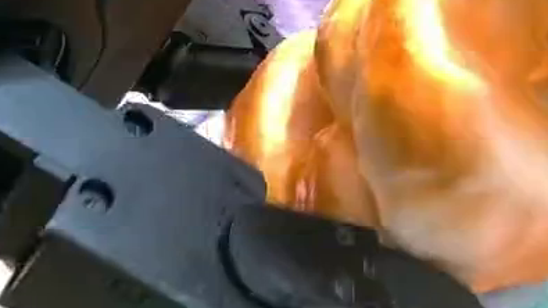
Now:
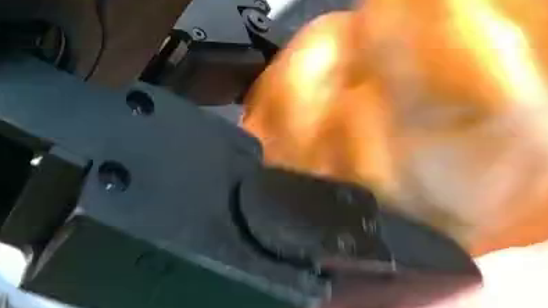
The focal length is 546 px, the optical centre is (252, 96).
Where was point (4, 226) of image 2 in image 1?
on the gripper
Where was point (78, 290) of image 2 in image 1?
on the gripper
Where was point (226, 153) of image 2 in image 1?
on the gripper
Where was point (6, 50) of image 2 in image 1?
on the gripper
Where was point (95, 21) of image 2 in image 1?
on the gripper
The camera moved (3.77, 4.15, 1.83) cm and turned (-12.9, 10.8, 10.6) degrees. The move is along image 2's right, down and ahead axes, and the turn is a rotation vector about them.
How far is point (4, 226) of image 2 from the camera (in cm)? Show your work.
In image 1: it moves with the camera, so can't triangulate
Depth ≈ 6.6 cm
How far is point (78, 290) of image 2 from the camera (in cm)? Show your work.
In image 1: it moves with the camera, so can't triangulate
Depth ≈ 6.7 cm
